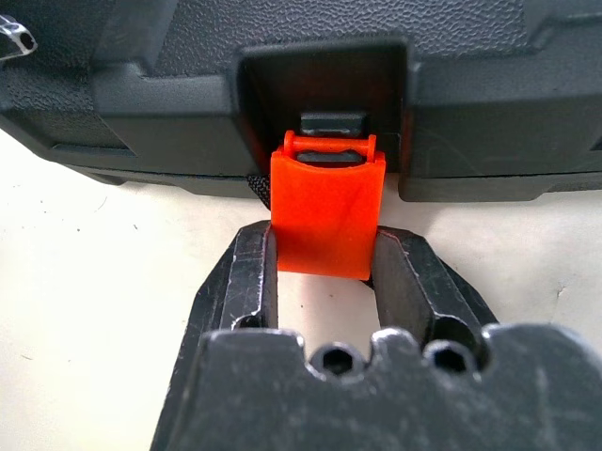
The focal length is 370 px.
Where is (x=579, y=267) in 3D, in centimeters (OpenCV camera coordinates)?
(8.4, 1.3, 10.9)

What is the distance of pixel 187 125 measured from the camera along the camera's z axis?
0.086m

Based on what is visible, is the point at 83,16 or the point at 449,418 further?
the point at 83,16

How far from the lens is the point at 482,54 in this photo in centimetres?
6.8

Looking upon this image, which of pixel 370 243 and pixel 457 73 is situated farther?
pixel 370 243

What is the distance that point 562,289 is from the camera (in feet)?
0.356

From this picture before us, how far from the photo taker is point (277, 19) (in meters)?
0.078

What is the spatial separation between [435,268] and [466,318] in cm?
1.4

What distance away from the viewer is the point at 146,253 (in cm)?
13.4

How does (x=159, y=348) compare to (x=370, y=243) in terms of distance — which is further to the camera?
(x=159, y=348)

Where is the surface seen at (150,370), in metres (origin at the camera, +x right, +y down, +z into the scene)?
(-0.049, 0.050, 0.125)

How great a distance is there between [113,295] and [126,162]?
2.07 inches

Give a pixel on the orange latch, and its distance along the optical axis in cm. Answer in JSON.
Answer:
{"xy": [325, 214], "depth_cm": 9.7}

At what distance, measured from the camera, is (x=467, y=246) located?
0.115m

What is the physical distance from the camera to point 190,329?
65mm

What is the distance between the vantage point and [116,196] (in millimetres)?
144

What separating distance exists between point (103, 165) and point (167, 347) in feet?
0.208

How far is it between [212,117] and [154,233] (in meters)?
0.068
